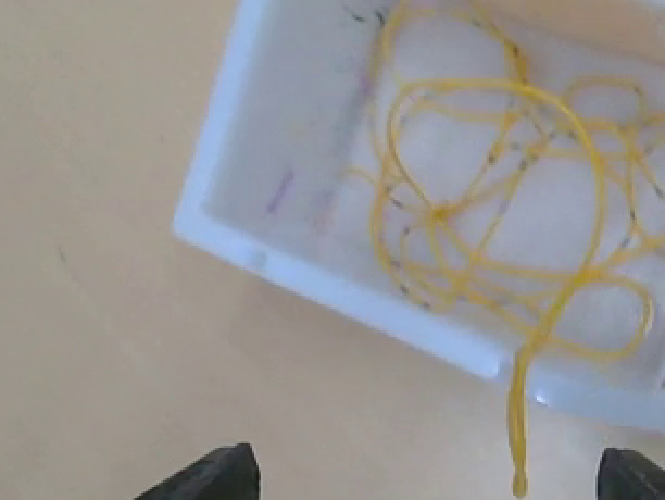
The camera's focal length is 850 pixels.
[request] distance point [281, 103] and the white bin at pixel [240, 161]
Tell me briefly.
[reply] It comes to 2.5 centimetres.
[request] How far is point [590, 472] away from point [18, 292]? Tell me briefly.
[reply] approx 28.4 centimetres
[request] Which would the camera see as farther away: point [418, 279] or point [18, 292]? Tell me briefly.
[reply] Point [18, 292], by depth.
[request] For my depth test, please say which of the white bin at pixel [240, 161] and point [168, 340] is the farther object. Tell me briefly.
[reply] Farther: point [168, 340]
[request] Find the distance between point [281, 103] and the camera. Tell me briefly.
[reply] Roughly 29.8 centimetres.
[request] Checking: how far is point [590, 472] from my camera right now? Tell me briefly.
[reply] Approximately 29.5 centimetres.
[request] Is the gap between the camera and point [88, 107] smaller than 70 centimetres? (yes/no)
[reply] Yes.
[request] I'd like the distance from the camera to point [148, 109]. Tell me briefly.
[reply] Looks like 39.8 centimetres.
